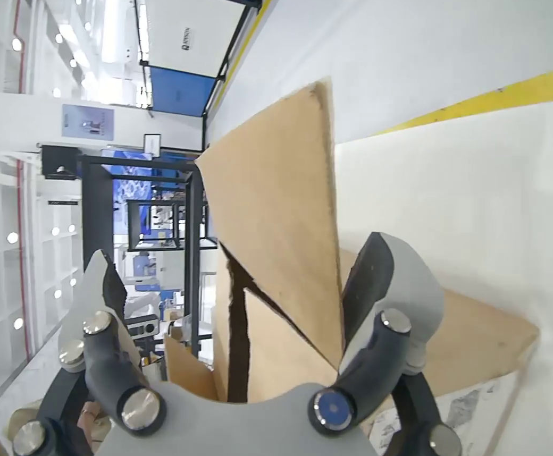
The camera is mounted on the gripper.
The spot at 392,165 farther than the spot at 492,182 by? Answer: 3.3 inches
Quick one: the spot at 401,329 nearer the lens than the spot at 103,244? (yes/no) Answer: yes
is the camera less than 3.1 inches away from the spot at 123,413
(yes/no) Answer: yes
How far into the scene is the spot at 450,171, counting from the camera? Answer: 9.4 inches
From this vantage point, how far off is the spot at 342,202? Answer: 14.7 inches
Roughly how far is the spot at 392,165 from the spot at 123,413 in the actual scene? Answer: 12.2 inches
